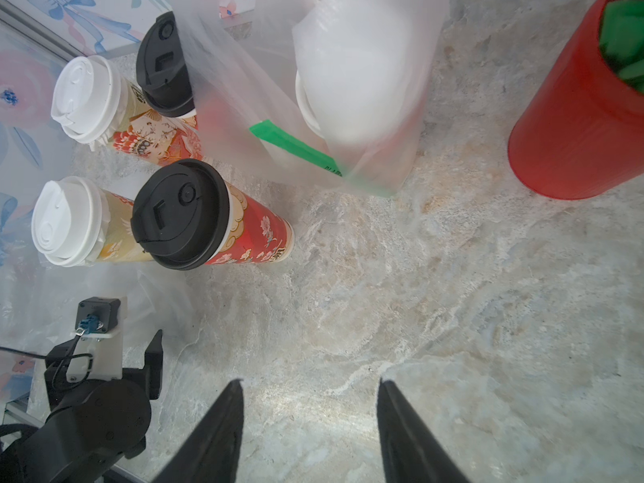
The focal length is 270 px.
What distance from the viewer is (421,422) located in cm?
7.5

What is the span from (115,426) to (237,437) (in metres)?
0.219

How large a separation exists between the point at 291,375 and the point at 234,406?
298 mm

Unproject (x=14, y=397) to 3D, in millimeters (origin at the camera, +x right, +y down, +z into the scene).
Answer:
(-659, 312, 562)

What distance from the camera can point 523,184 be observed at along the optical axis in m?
0.296

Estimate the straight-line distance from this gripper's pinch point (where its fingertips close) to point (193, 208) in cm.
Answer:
16.9

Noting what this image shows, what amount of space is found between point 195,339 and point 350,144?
37.4 centimetres

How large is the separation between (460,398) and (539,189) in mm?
219

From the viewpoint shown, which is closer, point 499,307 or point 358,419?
point 499,307

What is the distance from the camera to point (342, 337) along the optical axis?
0.341 metres

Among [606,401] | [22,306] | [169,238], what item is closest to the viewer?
[169,238]

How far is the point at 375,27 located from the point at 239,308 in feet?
1.139

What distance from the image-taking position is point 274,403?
0.359 m

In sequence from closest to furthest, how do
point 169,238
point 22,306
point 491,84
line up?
point 169,238 < point 491,84 < point 22,306

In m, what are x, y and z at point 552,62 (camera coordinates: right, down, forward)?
(0.250, -0.182, 0.300)

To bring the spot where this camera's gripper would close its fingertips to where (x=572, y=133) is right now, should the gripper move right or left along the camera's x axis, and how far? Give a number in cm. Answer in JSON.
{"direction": "right", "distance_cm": 18.1}

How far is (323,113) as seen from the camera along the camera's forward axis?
0.176 m

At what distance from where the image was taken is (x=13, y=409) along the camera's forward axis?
21.48 inches

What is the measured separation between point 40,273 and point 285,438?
1.993 ft

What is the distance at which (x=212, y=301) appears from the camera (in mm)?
409

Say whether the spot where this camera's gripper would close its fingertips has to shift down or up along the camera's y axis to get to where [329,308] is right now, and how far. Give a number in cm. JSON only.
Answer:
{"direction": "down", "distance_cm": 3.0}

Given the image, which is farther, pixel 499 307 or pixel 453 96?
pixel 453 96

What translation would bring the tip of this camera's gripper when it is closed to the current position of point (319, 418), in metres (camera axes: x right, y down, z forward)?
(-0.002, 0.155, 0.243)

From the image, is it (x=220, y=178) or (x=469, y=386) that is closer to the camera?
(x=220, y=178)

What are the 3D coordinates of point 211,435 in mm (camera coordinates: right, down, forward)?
(-28, 46, 68)

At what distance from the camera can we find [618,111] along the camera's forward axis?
16.3cm

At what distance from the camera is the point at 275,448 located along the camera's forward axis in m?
0.352
